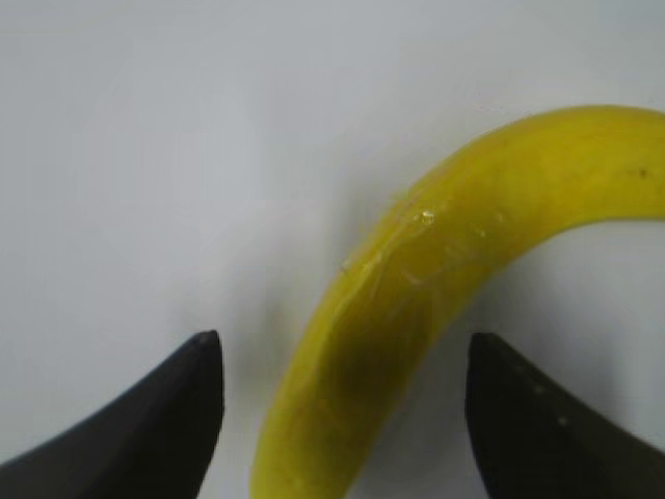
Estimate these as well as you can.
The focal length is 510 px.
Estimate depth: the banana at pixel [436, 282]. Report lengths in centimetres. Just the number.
14.1

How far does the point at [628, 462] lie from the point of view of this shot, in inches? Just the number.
2.8

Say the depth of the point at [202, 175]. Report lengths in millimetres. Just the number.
181

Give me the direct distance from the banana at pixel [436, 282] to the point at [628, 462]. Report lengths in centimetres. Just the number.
7.4

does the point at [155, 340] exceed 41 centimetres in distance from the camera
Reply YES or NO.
NO

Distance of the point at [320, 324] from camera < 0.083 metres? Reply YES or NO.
NO

